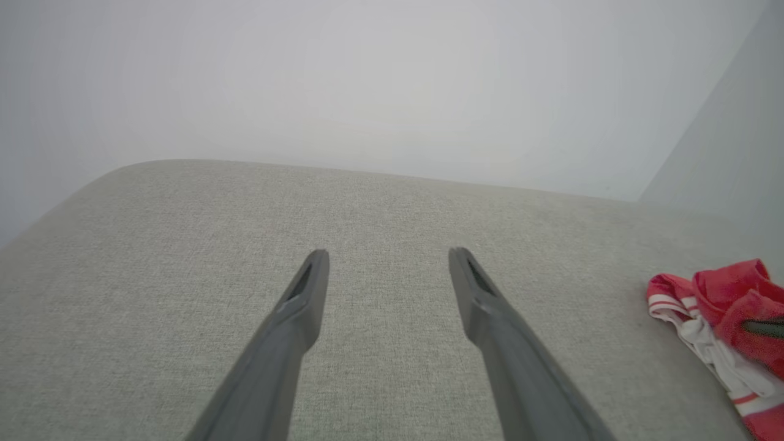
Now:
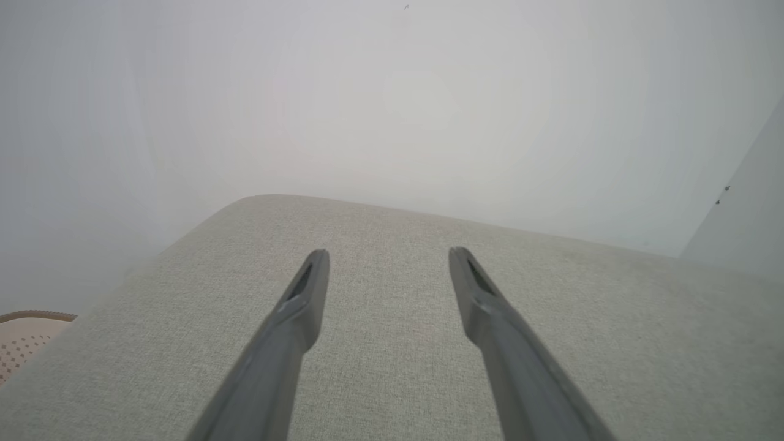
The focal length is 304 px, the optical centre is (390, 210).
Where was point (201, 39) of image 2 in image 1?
out of view
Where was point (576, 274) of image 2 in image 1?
[555, 242]
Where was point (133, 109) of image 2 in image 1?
out of view
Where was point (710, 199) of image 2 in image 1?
[675, 136]
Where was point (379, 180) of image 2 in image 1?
[308, 133]
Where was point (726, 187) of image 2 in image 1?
[693, 123]
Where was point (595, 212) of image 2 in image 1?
[559, 157]
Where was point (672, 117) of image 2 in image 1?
[648, 42]
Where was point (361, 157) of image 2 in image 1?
[279, 103]
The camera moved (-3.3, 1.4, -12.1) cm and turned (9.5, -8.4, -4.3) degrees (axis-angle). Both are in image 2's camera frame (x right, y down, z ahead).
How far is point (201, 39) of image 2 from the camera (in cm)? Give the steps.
Match in image 1: out of view, so can't triangulate
Depth by eye ~ 58.1 cm
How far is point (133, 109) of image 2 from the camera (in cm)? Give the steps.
Match in image 1: out of view, so can't triangulate
Depth by eye ~ 66.7 cm
